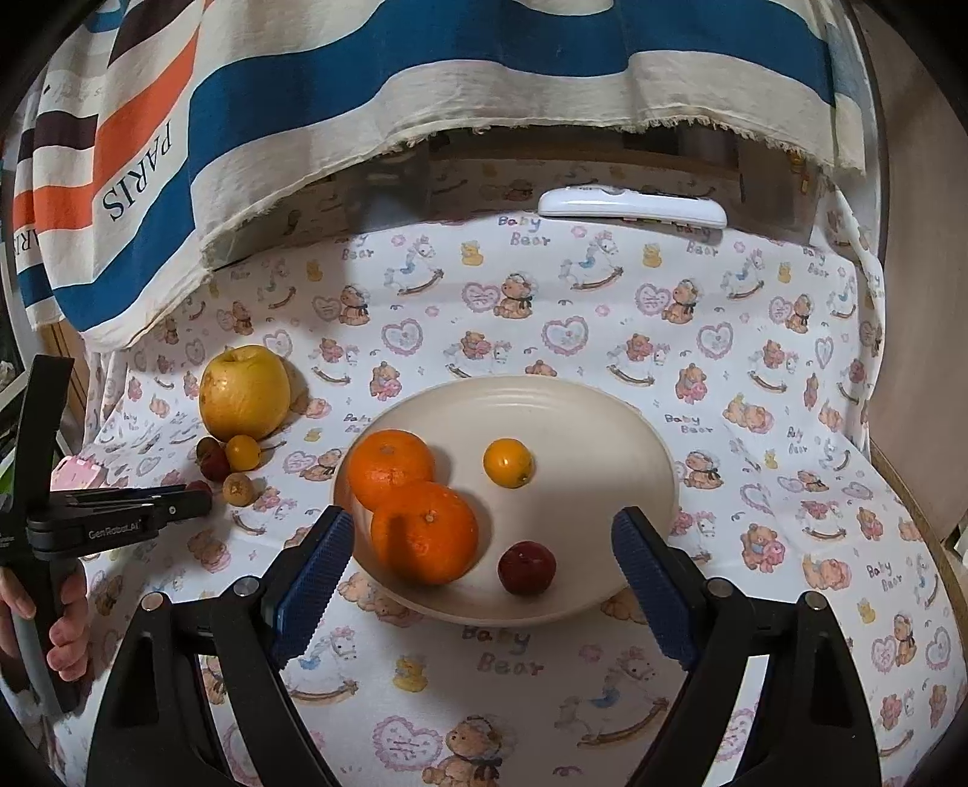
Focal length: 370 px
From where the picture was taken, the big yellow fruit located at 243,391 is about twenty-five centimetres away.
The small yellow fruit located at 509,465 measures three centimetres across.
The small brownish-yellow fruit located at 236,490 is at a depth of twenty-one centimetres.
